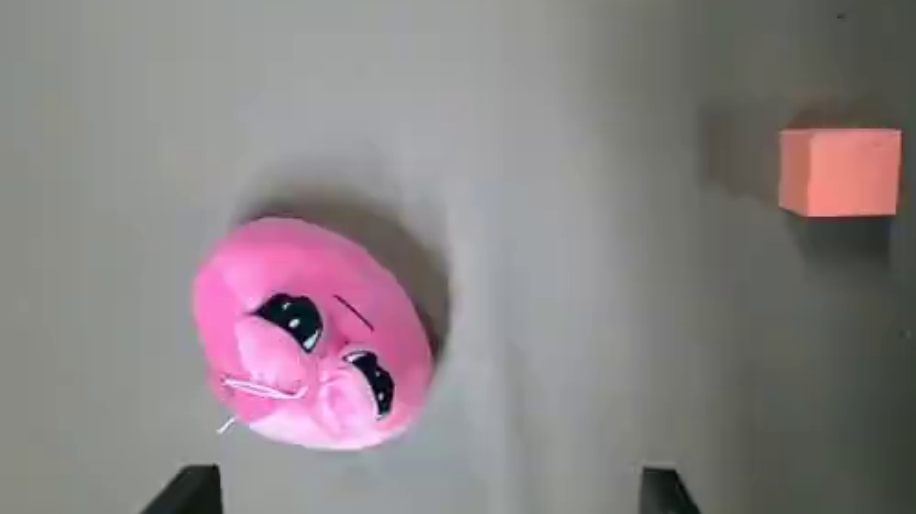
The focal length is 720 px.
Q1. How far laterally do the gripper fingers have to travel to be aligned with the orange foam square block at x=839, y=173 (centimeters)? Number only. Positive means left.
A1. -26.2

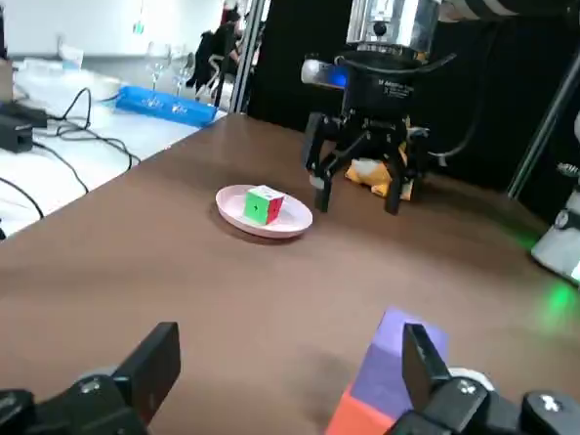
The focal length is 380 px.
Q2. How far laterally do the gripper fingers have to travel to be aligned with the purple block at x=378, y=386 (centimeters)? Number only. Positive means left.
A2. -5.9

